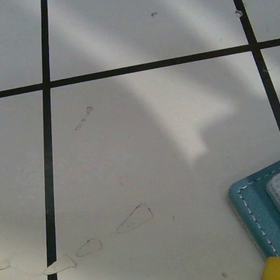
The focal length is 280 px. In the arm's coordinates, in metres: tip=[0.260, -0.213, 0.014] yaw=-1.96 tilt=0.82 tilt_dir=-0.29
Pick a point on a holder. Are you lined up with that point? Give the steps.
Holder: pixel (255, 210)
Where the gripper would land, going straight down: (127, 271)
Offset right in the picture ≈ 0.047 m
Offset up in the picture ≈ 0.020 m
Picture right, in the arm's axes = (cos(yaw), sin(yaw)) = (cos(-1.96), sin(-1.96)) = (-0.379, -0.925)
Picture up, in the arm's axes = (-sin(yaw), cos(yaw)) = (0.925, -0.379)
Move = offset right × picture right + offset up × picture up = 0.047 × (-0.379, -0.925) + 0.020 × (0.925, -0.379) = (0.001, -0.051) m
New position = tip + move = (0.260, -0.213) + (0.001, -0.051) = (0.261, -0.264) m
Distance to move = √(0.001² + (-0.051)²) = 0.051 m
Lined up (within 0.02 m)? 0.051 ≥ 0.02, so no
